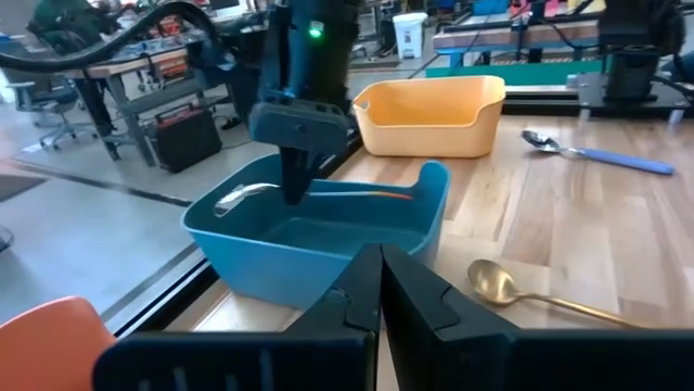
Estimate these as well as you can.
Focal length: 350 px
Looking at point (486, 71) and point (608, 263), the one further back is point (486, 71).
Of point (211, 28) and point (154, 42), the camera is closer to point (211, 28).
Point (74, 162) lies at roughly 3.46 m from the camera.
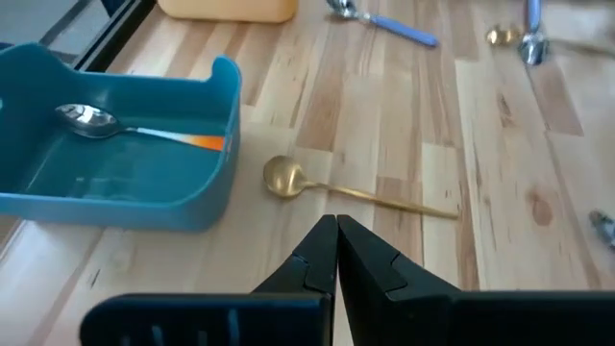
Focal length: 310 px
Looking at point (194, 232) and point (372, 163), the one further back is point (372, 163).
Of point (116, 259) and point (456, 81), the camera is closer to point (116, 259).
Point (180, 182) lies at roughly 0.28 m from the camera.
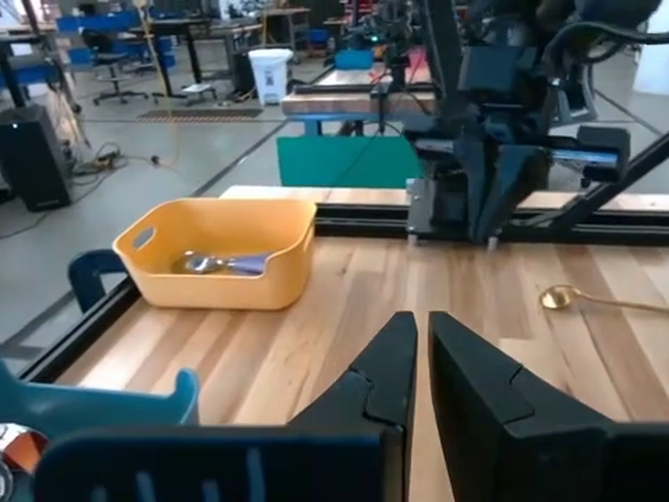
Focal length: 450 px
Looking at point (46, 115) and point (371, 156), the one further back is point (46, 115).
Of point (28, 283) and point (406, 156), the camera is closer to point (406, 156).
Point (513, 134) lies at roughly 0.34 m from the camera.
